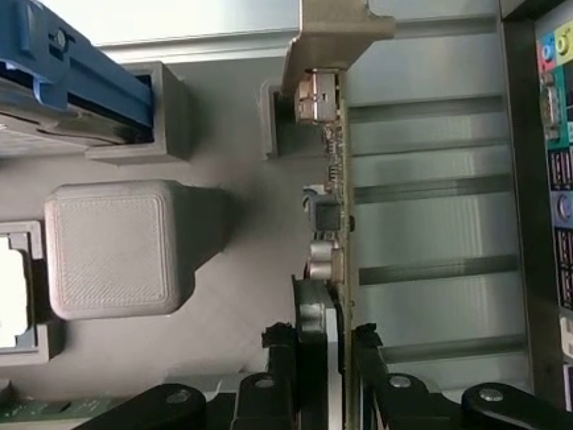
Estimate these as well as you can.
So how far away from us is the silver end bracket at x=336, y=21 in this picture?
Answer:
0.119 m
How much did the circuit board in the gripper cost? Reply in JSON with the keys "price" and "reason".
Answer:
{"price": null, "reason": "The photo does not show what the circuit board cost, so I can't tell."}
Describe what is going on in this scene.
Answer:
A black gripper holds a circuit board on edge, with a metal bracket at its far end. Below it is a grey surface with a rounded grey block and a blue part in a grey holder on the left, and a ridged metal surface on the right. Part of a panel with colourful connectors shows along the right edge.
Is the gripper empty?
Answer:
No, it is holding a thin circuit board between its fingers.
